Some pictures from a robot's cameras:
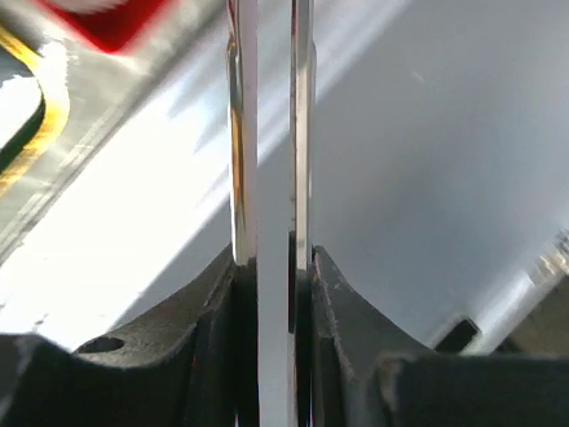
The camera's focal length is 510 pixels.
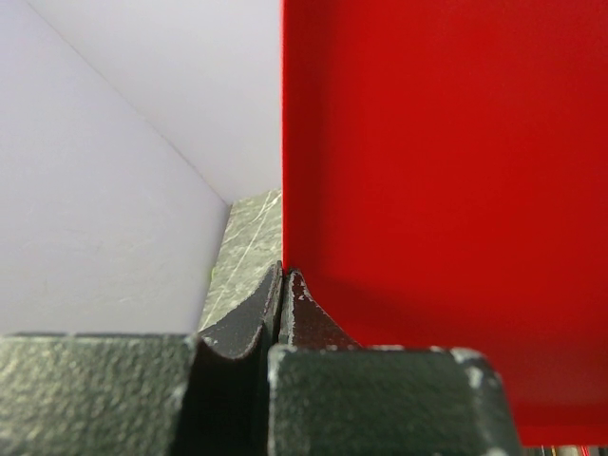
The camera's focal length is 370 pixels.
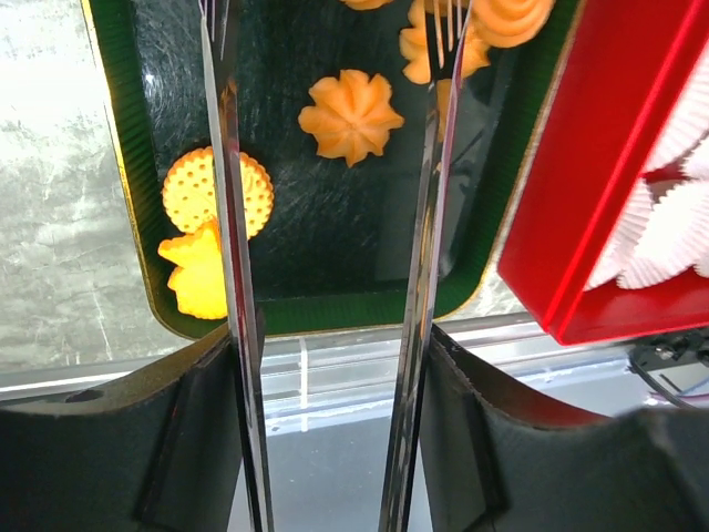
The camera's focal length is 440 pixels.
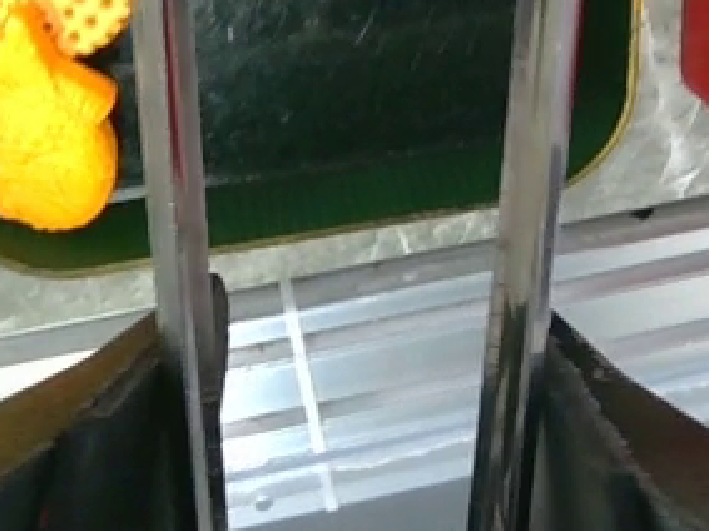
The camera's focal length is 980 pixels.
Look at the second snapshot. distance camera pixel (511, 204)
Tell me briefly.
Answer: Measured from the camera, pixel (511, 204) is 15.7 cm away.
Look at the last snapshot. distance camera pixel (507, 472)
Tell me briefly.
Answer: The camera sees pixel (507, 472) at a depth of 11.8 cm.
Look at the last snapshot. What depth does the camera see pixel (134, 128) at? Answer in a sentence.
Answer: Seen from the camera, pixel (134, 128) lies at a depth of 26.3 cm.
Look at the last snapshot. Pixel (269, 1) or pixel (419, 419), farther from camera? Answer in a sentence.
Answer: Of the two, pixel (269, 1) and pixel (419, 419), the farther is pixel (419, 419).
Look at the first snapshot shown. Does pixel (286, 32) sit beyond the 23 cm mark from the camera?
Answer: yes
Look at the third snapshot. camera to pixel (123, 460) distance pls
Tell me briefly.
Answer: The camera sees pixel (123, 460) at a depth of 6.1 cm.
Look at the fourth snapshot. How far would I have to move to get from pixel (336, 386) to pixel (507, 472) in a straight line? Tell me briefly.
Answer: Pixel (336, 386) and pixel (507, 472) are 21.3 cm apart.
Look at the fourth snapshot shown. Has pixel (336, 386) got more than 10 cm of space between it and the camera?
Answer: yes
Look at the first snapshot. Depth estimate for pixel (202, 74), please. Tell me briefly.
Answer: The picture puts pixel (202, 74) at a depth of 31.7 cm.
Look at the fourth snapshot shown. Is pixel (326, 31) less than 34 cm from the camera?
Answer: yes
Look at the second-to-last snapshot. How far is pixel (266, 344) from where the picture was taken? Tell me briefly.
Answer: In camera coordinates, pixel (266, 344) has a depth of 27.9 cm.
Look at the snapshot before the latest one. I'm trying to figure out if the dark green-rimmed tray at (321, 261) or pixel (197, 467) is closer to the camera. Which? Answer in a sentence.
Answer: Of pixel (197, 467) and the dark green-rimmed tray at (321, 261), the one nearer the lens is pixel (197, 467).
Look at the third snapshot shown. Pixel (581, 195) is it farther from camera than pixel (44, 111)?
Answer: yes
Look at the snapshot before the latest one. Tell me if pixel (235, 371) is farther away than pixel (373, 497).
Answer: no
